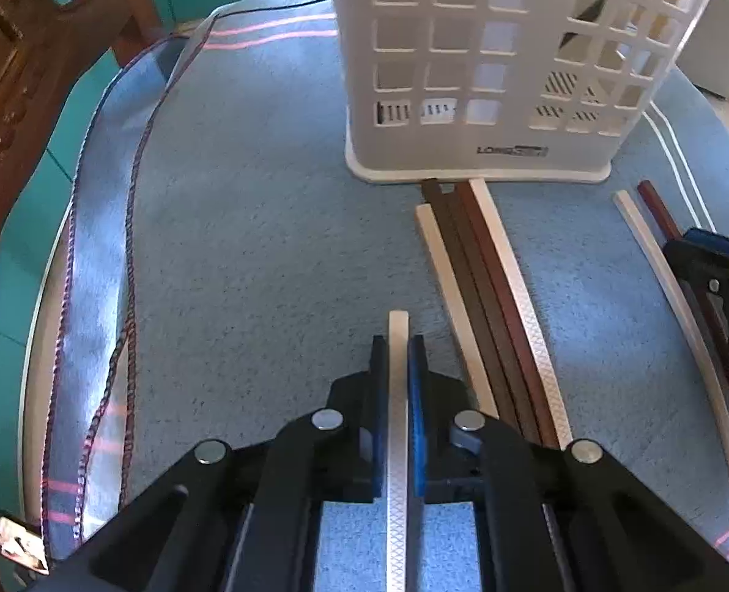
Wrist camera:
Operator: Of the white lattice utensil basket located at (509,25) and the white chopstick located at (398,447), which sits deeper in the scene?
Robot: the white chopstick
